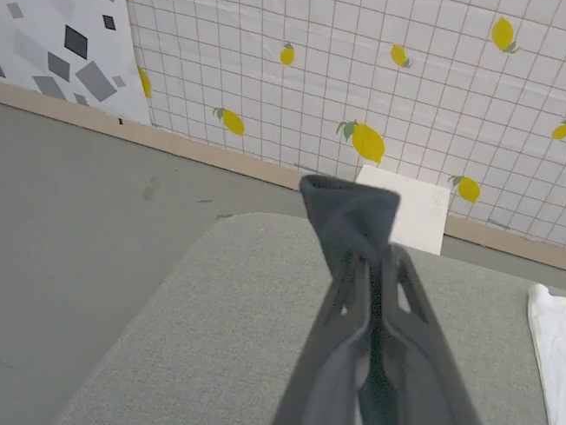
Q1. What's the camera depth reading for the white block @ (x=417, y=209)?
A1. 92.4 cm

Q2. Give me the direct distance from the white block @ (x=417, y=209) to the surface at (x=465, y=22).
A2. 38.5 cm

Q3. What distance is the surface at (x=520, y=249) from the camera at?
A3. 100.3 cm

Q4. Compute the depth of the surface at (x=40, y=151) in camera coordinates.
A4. 128.1 cm

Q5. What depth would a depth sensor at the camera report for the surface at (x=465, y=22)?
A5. 76.1 cm

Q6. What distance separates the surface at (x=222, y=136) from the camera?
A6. 116.1 cm

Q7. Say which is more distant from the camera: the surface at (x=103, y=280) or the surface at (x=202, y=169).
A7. The surface at (x=202, y=169)

